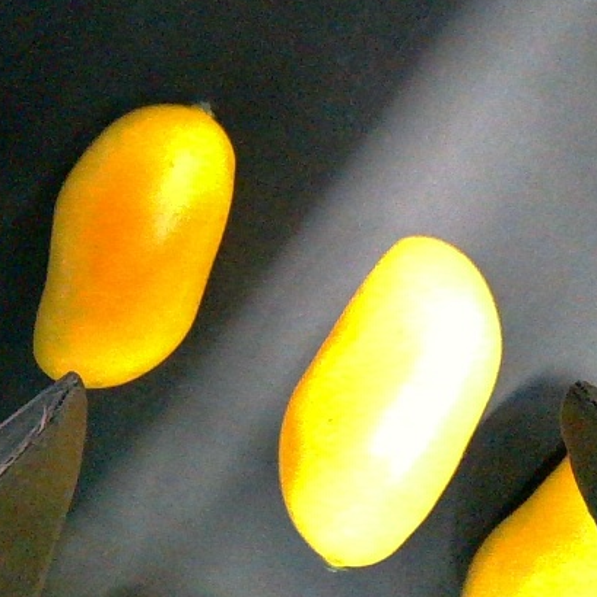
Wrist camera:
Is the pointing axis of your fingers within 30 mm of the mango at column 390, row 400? no
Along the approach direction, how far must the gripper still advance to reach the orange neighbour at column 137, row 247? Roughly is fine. 0.11 m
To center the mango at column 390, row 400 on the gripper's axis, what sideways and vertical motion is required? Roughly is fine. 0.03 m to the right, 0.06 m down
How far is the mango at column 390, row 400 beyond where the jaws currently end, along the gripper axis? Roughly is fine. 0.06 m
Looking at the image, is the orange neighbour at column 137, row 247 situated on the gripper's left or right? left
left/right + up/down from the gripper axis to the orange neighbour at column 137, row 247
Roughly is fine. 0.06 m to the left, 0.03 m down
